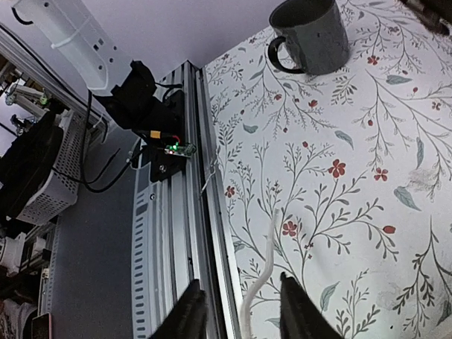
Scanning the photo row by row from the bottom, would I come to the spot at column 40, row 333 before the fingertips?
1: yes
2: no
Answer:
1
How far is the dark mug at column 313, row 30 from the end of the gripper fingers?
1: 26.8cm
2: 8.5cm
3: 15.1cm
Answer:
1
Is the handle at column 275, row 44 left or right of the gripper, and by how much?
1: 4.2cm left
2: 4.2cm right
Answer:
2
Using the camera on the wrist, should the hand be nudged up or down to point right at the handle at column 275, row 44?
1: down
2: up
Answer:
2
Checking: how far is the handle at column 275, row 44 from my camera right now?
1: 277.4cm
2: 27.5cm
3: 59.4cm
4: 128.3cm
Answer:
2
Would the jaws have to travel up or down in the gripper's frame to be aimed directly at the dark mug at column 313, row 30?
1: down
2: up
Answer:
2
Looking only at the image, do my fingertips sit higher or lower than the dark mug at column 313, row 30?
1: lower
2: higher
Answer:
1
